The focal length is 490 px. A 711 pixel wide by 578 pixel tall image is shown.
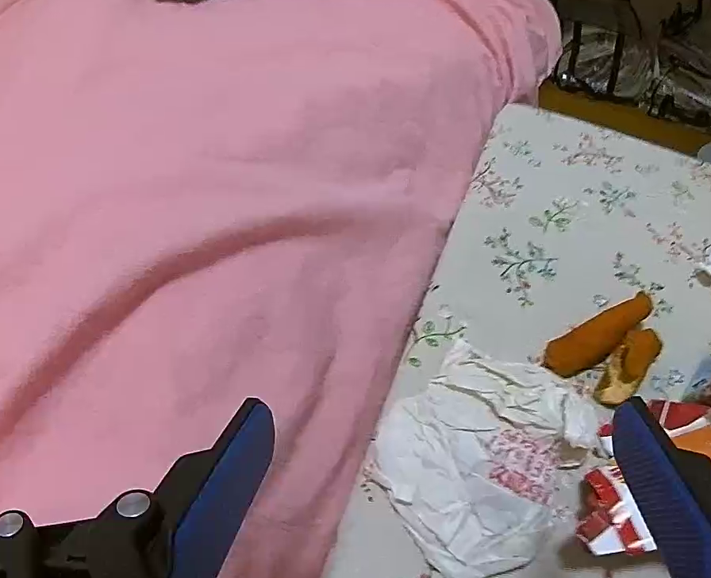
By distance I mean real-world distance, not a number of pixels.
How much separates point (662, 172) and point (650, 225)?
7.6cm

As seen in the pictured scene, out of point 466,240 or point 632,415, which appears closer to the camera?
point 632,415

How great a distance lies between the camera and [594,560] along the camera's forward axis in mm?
170

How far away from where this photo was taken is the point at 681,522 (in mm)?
67

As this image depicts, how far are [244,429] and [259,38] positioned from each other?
34.4 centimetres

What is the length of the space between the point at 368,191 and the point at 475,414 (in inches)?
5.72

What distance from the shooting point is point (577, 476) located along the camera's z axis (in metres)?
0.198

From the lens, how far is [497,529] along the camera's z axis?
0.554ft

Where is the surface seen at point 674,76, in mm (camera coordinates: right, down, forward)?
(922, -638, 1122)

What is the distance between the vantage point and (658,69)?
113.4 cm

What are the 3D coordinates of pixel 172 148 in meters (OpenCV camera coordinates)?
(-0.102, -0.075, 0.248)

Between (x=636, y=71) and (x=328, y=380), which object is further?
(x=636, y=71)

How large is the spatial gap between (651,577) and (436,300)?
181mm

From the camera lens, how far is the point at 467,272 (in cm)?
27.5

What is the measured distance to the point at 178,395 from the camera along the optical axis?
0.175 meters

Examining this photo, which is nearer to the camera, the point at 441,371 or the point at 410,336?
the point at 441,371

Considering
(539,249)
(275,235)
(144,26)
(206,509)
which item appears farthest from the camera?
(144,26)

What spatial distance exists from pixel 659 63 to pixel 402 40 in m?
1.217

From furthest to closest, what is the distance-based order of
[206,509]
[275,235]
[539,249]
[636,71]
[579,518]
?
1. [636,71]
2. [539,249]
3. [275,235]
4. [579,518]
5. [206,509]

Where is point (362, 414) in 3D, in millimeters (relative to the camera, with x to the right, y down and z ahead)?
(2, 58, 221)

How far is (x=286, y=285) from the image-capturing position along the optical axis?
22.2 centimetres

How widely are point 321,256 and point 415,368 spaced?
2.81 inches

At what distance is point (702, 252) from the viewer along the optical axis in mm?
284
